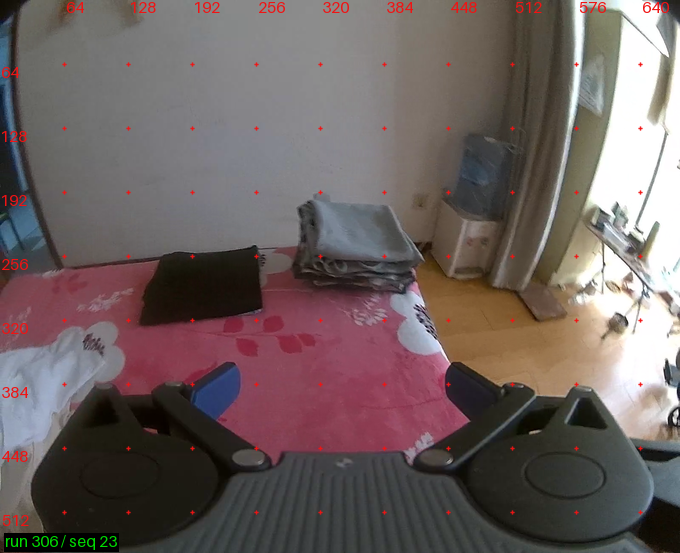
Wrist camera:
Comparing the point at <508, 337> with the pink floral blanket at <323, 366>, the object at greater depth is the point at <508, 337>.
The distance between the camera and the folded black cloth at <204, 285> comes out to 28.0 in.
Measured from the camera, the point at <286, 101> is 47.2 in away.
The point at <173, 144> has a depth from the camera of 47.8 in.
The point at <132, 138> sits 44.7 in from the camera.
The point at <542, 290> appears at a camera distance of 61.4 in.
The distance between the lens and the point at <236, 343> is 24.5 in.
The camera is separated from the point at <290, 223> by 63.1 in.
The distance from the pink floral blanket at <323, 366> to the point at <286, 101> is 46.4 in.
